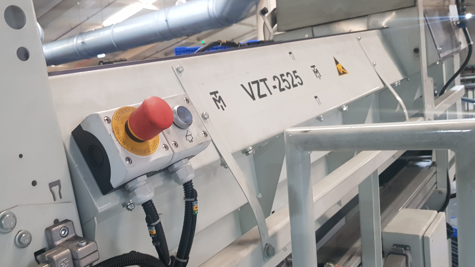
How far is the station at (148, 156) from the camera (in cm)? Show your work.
Edge pixels: (85, 161), (198, 114)
Real size ≈ 14.2 cm
Size in pixels = √((198 − 85)² + (161 − 114)²) = 122 px
Focal length ≈ 440 px
Depth = focal length × real size ÷ size in pixels = 440 × 14.2 ÷ 122 = 51.2 cm
